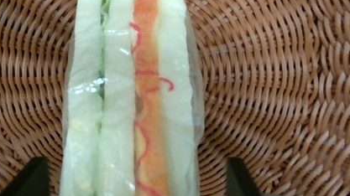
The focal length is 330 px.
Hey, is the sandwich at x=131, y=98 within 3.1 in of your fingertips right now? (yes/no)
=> yes
